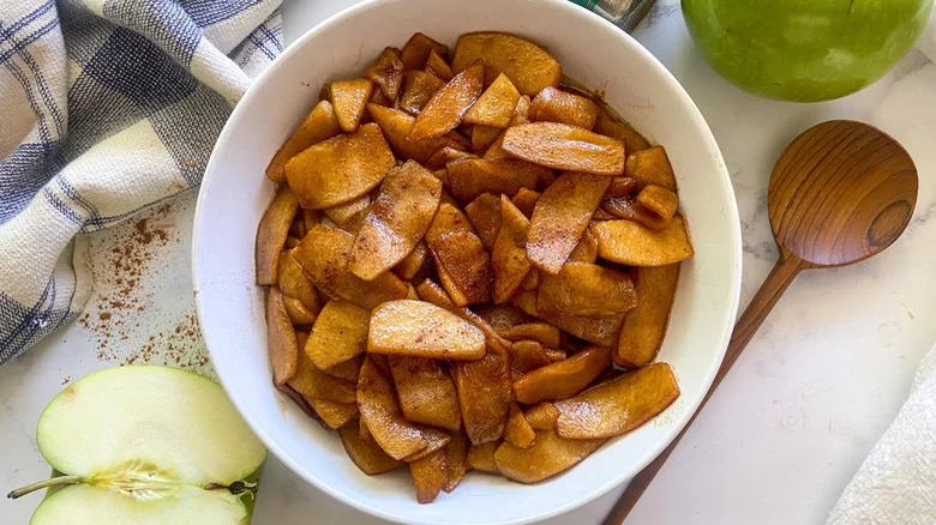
is the cooked apple slice at (617, 404) thinner than 0.71 cm across
(yes/no)
No

Camera-to-cooked apple slice at (617, 404) range?
Looks like 40.9 cm.

I want to know how far the wooden spoon handle at (731, 356) is from the camera.
The depth is 44.2 cm.

The cooked apple slice at (617, 404): how long?
Estimated 4.3 cm.

